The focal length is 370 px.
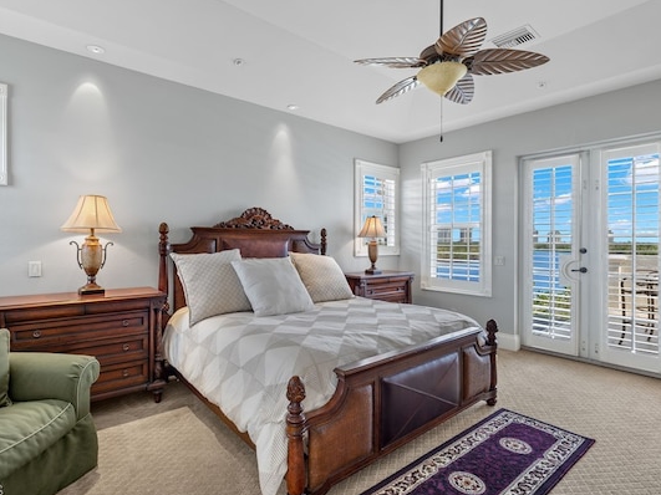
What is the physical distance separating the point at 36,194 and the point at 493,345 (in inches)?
147

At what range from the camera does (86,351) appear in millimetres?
2514

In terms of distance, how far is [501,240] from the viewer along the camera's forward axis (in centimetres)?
457

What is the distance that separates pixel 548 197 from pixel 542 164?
394 mm

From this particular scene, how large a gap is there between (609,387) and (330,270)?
272cm

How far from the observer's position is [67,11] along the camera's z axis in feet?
7.95

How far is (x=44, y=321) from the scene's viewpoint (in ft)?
7.72

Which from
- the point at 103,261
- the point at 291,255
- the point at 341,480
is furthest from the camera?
the point at 291,255

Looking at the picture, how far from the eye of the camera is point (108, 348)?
2.61 metres

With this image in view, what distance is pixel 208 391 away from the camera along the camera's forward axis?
7.72ft

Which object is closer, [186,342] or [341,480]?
[341,480]

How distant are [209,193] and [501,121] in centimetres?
359

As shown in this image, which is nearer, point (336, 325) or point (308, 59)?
point (336, 325)

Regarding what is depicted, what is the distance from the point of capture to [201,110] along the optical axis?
3574 mm

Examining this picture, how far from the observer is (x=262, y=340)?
2.15 meters

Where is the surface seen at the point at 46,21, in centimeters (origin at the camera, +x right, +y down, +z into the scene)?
(-198, -157, 244)

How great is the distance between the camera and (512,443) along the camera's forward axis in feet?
8.02

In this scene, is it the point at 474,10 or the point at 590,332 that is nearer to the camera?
the point at 474,10

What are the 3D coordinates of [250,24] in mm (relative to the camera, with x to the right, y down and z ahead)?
(-637, -1778, 2856)

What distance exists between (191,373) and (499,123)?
4400 mm

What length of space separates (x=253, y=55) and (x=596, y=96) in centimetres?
350

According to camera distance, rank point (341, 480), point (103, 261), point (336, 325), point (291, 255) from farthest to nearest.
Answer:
point (291, 255), point (103, 261), point (336, 325), point (341, 480)

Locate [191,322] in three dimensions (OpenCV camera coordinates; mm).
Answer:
(-1060, 570, 2741)
